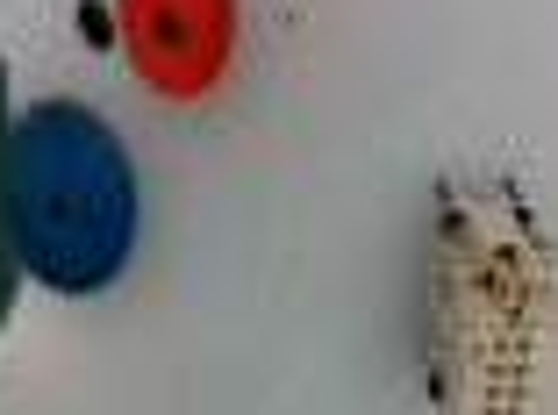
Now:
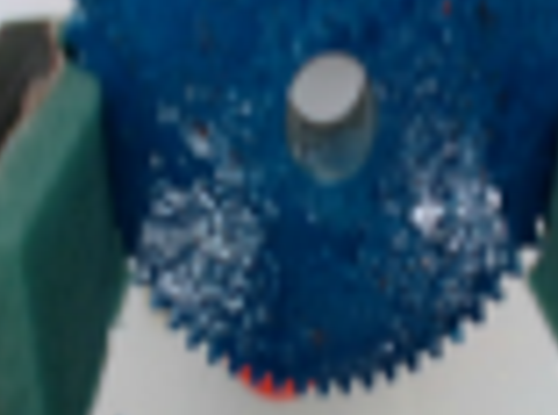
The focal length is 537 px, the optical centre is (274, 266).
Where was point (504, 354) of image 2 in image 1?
out of view
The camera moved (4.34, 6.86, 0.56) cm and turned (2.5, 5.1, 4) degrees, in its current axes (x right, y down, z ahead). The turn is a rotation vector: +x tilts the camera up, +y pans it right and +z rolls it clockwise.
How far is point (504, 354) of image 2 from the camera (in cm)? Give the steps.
Match in image 1: out of view, so can't triangulate
Estimated depth ≈ 28.2 cm
